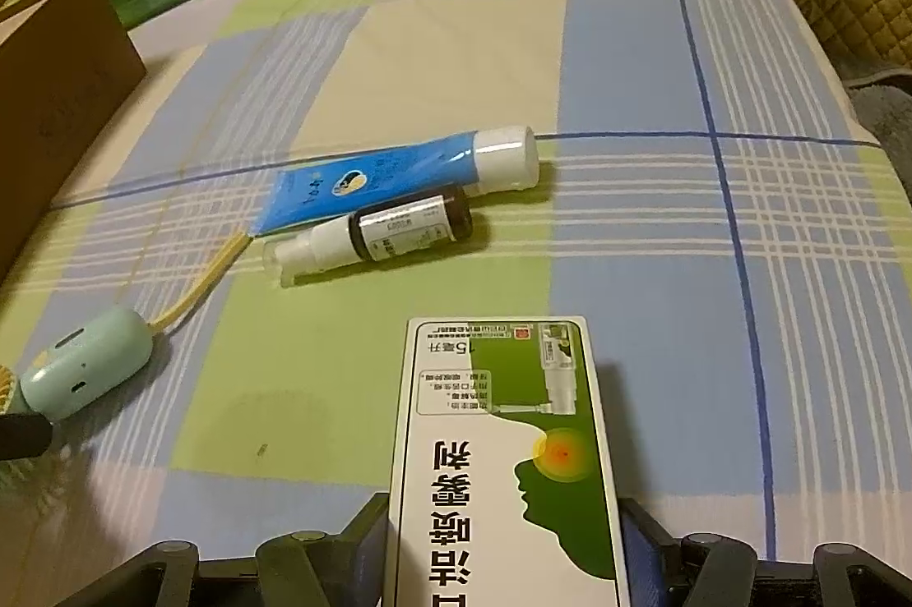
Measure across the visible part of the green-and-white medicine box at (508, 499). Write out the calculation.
Real span ≈ 4.9 cm
Opposite edges: (390, 499), (616, 499)
Span in pixels = 616 - 390 = 226 px
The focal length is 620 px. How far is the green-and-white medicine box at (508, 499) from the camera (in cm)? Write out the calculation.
Distance = focal length · real span / span in pixels = 620 · 4.9 / 226 = 13.4 cm
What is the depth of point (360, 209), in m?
0.248
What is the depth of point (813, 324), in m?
0.212
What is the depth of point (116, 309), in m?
0.235
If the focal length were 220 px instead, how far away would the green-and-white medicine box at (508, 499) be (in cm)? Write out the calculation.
Distance = focal length · real span / span in pixels = 220 · 4.9 / 226 = 4.8 cm
